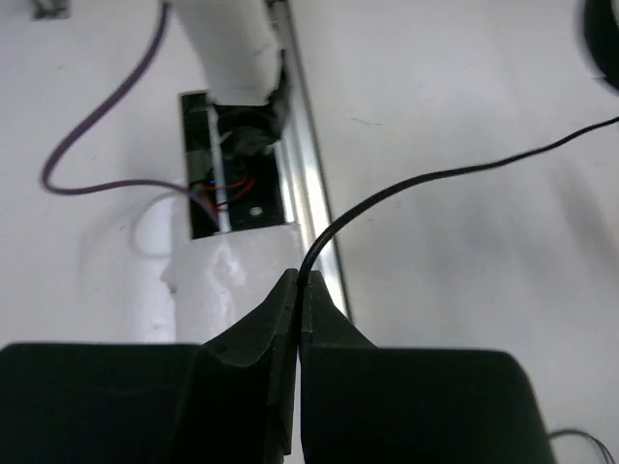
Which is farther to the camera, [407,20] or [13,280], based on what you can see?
[407,20]

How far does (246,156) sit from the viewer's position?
472 millimetres

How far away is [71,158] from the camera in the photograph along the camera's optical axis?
0.464 m

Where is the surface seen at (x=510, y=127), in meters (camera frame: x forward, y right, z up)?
(0.527, 0.269, 0.143)

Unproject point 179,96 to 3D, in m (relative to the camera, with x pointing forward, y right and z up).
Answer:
(0.500, -0.184, 0.177)

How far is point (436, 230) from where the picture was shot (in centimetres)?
47.2

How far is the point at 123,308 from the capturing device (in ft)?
1.356

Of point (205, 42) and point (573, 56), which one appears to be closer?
point (205, 42)

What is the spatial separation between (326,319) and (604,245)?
535 mm

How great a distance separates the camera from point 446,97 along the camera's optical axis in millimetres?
535

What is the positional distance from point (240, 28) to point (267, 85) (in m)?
0.058

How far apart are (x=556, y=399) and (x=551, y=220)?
216 millimetres

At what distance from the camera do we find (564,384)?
425mm

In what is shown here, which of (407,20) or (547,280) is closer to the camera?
(547,280)

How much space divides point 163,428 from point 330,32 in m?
0.610

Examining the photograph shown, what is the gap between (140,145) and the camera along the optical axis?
47.6cm

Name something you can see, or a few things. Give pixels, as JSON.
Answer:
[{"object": "thin black cable", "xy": [456, 172]}]

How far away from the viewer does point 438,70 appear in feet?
1.800
